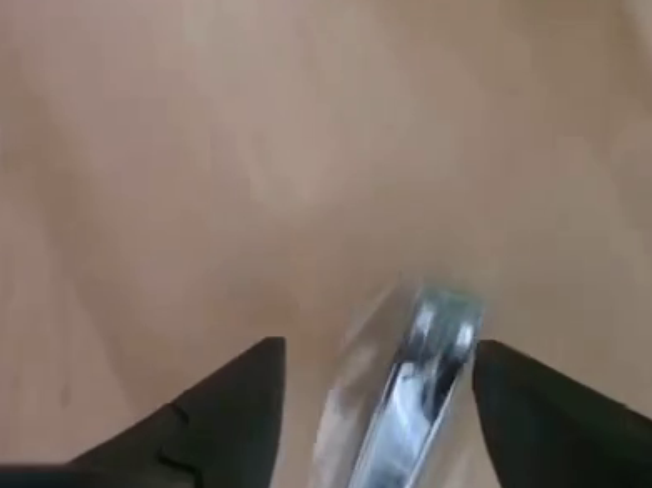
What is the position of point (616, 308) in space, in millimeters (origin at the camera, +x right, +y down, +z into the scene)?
(64, 14, 116)

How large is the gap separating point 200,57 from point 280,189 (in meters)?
0.04

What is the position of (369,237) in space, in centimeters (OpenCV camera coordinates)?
(1.0, -0.1, 12.3)

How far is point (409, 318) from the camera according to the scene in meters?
0.12

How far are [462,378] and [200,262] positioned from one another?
66 mm

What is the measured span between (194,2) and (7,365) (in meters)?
0.10

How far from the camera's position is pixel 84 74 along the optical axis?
0.427 feet

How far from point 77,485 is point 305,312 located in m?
0.09

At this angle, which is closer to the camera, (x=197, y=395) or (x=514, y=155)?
(x=197, y=395)

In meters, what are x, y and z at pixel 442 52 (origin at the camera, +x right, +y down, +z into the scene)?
(0.026, -0.042, 0.119)

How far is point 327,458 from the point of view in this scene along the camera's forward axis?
0.12 meters

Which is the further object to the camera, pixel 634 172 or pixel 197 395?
pixel 634 172

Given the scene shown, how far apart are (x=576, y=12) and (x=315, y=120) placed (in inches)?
2.37

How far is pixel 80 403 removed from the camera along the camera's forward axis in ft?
0.44

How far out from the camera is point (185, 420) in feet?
0.23

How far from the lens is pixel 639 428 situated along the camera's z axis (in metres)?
0.07

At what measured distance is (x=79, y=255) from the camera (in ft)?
0.43

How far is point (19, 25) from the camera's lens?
0.13 meters

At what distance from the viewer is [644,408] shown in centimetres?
11.5

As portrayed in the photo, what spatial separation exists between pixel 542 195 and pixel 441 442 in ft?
0.20

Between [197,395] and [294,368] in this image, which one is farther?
[294,368]
